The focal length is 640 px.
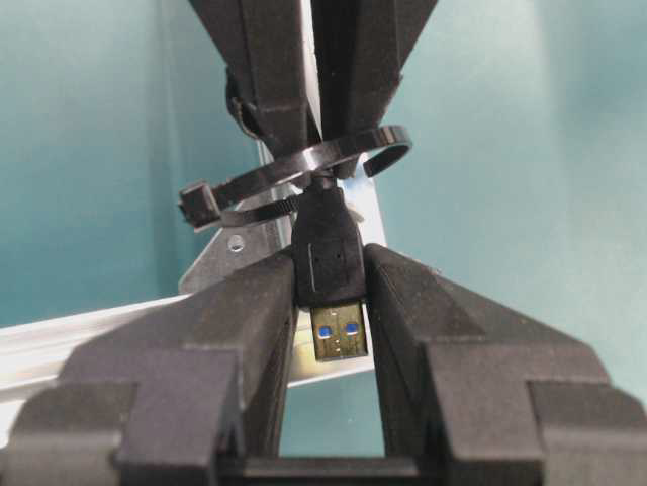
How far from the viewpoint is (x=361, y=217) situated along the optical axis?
0.581ft

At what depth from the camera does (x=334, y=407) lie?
0.202 metres

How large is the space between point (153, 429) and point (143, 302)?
75 mm

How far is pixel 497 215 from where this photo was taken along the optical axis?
0.219 m

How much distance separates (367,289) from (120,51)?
131mm

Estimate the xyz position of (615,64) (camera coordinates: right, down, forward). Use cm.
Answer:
(11.1, -6.4, 23.5)

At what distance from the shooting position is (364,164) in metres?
0.179

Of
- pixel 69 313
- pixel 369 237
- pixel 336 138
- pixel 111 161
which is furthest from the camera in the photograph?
pixel 111 161

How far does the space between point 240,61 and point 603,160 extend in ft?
0.533

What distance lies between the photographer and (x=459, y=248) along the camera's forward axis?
0.708ft

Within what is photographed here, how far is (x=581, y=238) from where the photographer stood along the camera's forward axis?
22.2 cm

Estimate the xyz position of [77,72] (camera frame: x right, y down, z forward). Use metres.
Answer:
(-0.077, -0.055, 0.210)

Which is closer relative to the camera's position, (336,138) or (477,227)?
(336,138)

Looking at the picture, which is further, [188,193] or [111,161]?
[111,161]

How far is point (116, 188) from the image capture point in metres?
0.205

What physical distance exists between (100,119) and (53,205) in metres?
0.031

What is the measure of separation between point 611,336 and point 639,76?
0.569 feet

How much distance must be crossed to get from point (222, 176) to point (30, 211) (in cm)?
6.1

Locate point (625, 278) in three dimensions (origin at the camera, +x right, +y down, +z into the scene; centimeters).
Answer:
(10.8, 1.4, 22.1)

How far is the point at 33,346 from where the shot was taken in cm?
10.1

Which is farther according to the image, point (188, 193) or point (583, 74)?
point (583, 74)

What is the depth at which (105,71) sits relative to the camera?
0.211 meters

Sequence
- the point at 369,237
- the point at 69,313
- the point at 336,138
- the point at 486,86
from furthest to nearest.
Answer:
the point at 486,86, the point at 369,237, the point at 336,138, the point at 69,313
